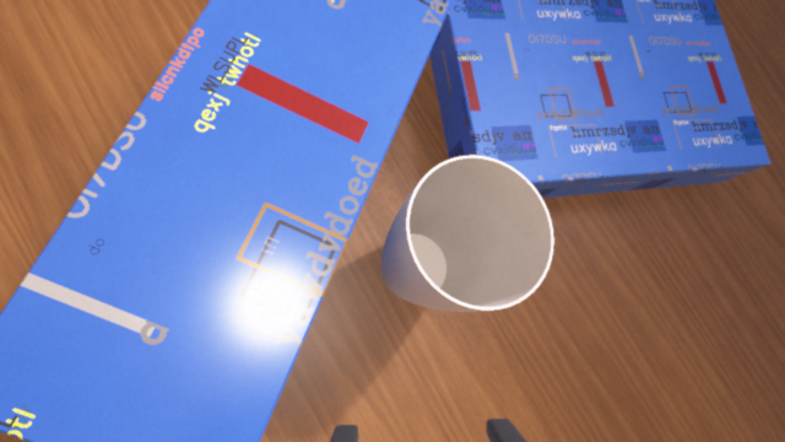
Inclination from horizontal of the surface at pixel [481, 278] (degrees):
82
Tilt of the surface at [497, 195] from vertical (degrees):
3
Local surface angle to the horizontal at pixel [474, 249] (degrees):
81
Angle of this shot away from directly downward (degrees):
20
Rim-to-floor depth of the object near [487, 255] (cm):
10
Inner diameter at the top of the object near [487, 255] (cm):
6
